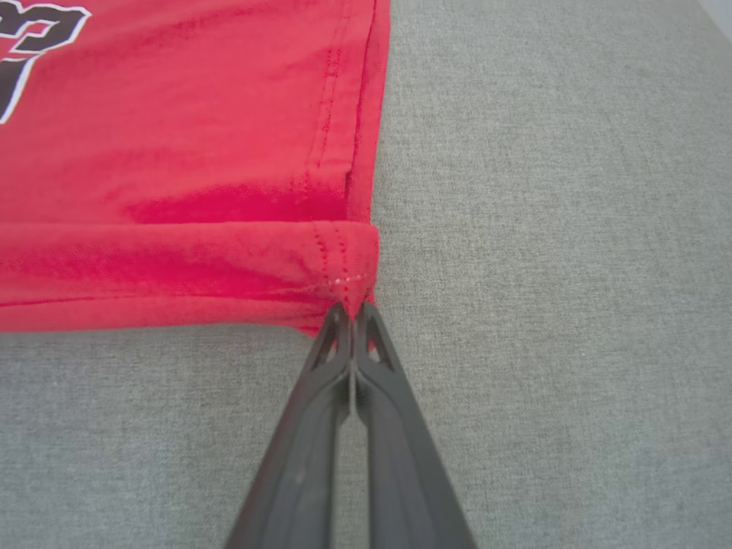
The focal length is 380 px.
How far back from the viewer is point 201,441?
0.401 feet

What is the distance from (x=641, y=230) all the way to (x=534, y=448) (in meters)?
0.105

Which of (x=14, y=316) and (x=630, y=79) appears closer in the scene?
(x=14, y=316)

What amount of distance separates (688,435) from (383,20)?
0.737 feet

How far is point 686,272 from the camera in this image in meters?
0.156

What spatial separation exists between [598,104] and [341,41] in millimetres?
134

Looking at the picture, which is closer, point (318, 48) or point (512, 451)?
point (512, 451)

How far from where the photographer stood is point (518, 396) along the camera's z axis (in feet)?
0.440

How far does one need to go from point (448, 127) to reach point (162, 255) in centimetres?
13.1

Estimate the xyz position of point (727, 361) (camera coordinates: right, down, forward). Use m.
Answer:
(0.144, 0.035, 0.144)

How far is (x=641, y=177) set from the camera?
172mm

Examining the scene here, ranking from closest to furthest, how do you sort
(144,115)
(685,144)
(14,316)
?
(14,316)
(144,115)
(685,144)

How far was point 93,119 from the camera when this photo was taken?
14.7 centimetres

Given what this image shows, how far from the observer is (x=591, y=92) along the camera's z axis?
0.192 m

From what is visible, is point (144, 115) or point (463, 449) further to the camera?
point (144, 115)

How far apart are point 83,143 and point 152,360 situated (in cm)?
9.1

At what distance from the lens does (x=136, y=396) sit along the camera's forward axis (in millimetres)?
125

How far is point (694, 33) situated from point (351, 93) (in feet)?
0.840

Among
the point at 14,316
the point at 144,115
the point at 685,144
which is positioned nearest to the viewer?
the point at 14,316

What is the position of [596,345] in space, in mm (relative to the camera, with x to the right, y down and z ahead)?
(88, 27, 142)

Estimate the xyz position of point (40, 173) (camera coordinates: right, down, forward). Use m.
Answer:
(-0.124, -0.039, 0.137)

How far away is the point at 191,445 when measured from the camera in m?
0.122

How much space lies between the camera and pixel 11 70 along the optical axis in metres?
0.151
